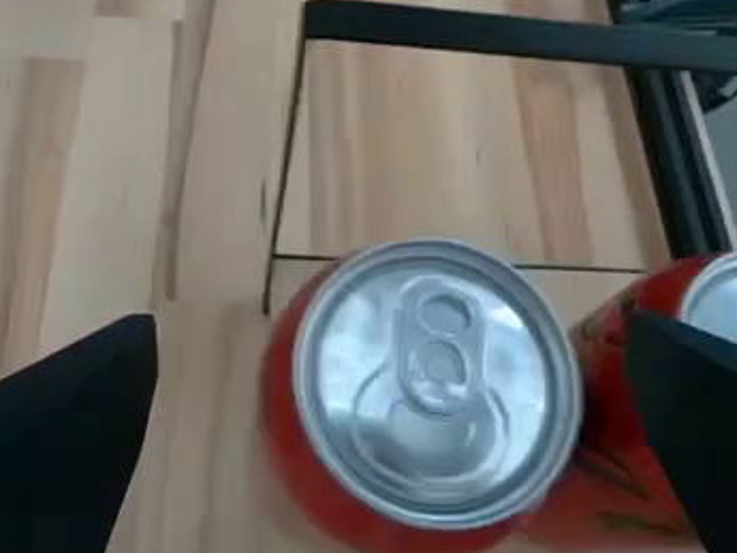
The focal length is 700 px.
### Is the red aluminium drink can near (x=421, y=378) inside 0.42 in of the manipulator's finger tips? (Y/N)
N.

